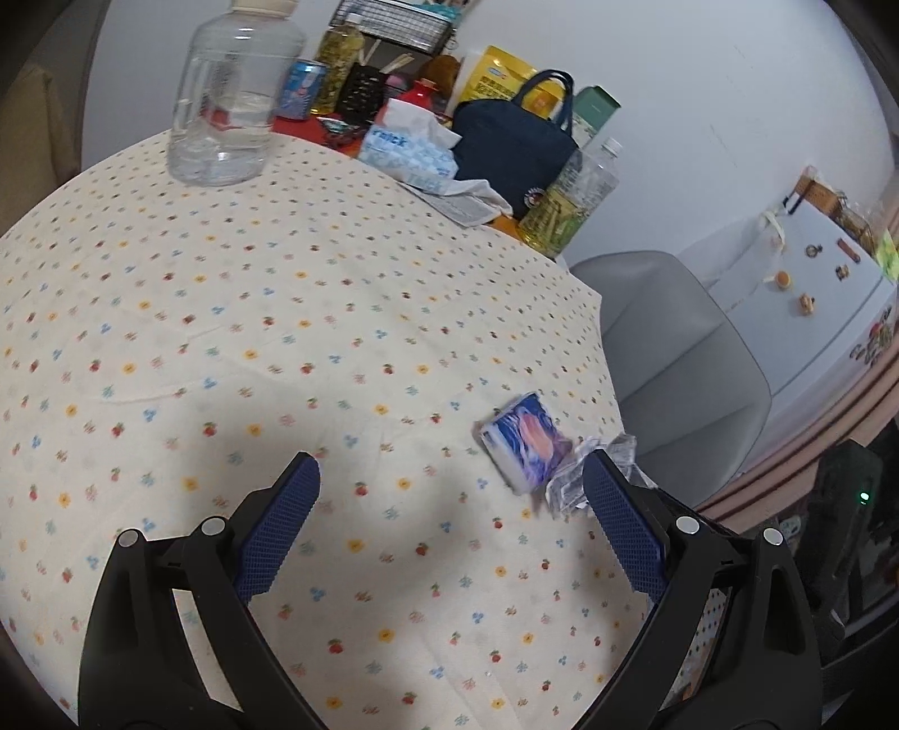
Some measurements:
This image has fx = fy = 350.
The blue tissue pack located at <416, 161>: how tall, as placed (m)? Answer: 0.056 meters
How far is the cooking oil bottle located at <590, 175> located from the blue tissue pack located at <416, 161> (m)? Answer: 0.259 meters
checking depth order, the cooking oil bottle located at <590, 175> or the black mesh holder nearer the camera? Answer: the cooking oil bottle
